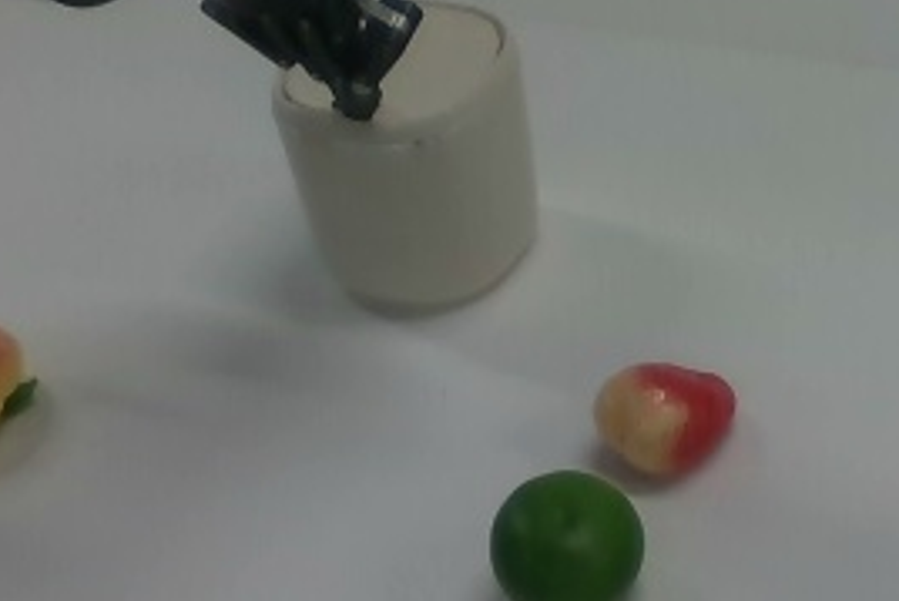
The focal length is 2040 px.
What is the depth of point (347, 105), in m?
1.11
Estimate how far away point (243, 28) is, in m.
1.08
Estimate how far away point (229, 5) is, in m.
1.00
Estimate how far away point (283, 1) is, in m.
0.99
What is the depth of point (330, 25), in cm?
103.3
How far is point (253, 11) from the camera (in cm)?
99.8
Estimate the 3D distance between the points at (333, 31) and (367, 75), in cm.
3.5
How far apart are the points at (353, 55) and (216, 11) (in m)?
0.07
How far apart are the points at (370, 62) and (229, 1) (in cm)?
8.5
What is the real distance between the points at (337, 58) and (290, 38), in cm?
2.6
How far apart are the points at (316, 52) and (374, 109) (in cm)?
6.5
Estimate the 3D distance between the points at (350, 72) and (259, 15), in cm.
8.7
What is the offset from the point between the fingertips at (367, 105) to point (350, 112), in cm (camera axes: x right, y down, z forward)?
-0.8, 0.4, -1.2
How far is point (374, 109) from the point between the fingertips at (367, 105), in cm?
1.9
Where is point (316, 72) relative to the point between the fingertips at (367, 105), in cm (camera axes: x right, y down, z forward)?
-2.3, -1.7, -4.0
